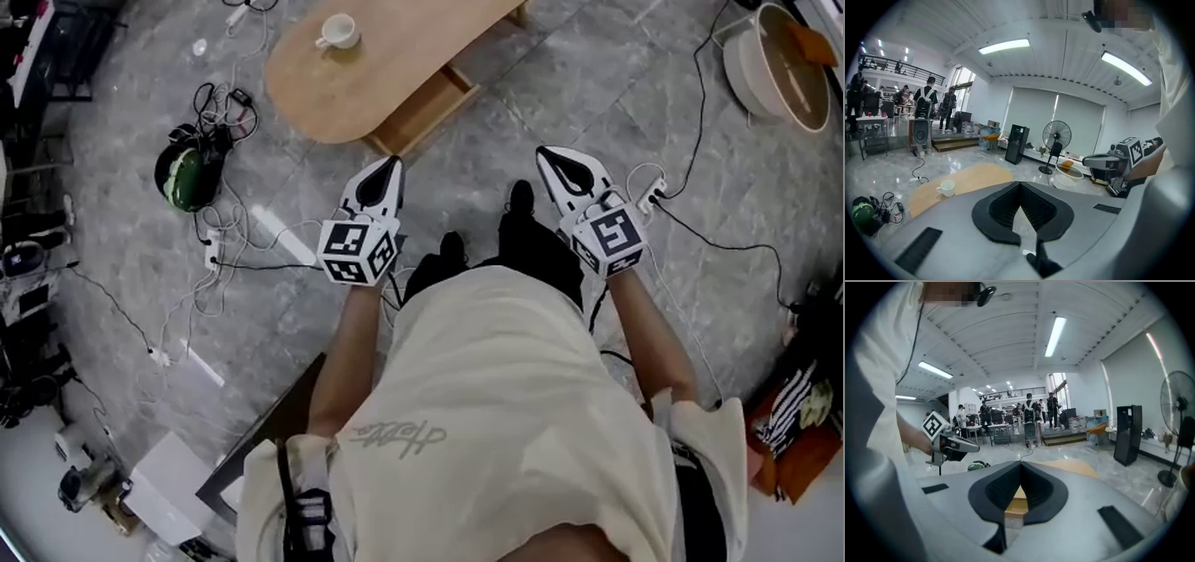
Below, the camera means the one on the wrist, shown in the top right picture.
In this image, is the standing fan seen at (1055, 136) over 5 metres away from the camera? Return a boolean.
False

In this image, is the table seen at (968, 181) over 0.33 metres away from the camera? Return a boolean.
True

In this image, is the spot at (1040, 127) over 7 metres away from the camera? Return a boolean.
False

